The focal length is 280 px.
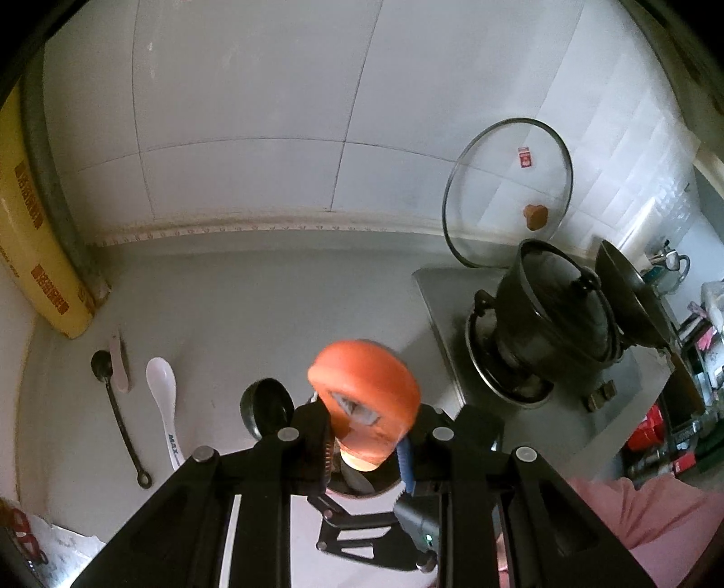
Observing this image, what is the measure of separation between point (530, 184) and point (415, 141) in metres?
0.264

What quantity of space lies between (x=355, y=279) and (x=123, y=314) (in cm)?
33.2

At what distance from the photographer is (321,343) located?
1.042 ft

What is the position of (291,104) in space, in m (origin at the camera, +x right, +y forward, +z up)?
(-0.087, 0.259, 0.248)

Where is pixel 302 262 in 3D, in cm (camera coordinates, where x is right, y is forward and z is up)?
(-8.8, 38.5, 7.0)

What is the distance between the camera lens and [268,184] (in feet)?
1.123

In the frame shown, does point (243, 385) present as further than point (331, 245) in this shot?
No

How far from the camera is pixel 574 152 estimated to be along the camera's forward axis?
0.366 m

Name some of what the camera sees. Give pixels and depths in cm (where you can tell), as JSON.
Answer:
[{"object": "yellow roll", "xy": [32, 253]}, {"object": "white spoon", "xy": [161, 389], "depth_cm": 23.1}, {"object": "glass lid", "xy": [507, 190]}, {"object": "thin black spoon", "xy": [101, 366]}]

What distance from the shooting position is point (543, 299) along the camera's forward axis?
10.81 inches

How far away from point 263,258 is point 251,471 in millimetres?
357

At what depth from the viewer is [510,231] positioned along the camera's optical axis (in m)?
0.526

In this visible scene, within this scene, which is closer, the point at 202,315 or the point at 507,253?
the point at 202,315

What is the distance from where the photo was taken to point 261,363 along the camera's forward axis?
28.3 cm

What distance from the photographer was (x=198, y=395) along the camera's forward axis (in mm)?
242

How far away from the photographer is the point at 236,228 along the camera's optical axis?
36.8 centimetres

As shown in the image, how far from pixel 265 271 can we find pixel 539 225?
57.0cm

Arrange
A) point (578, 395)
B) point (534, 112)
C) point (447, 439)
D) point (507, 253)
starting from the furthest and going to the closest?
point (507, 253)
point (578, 395)
point (534, 112)
point (447, 439)
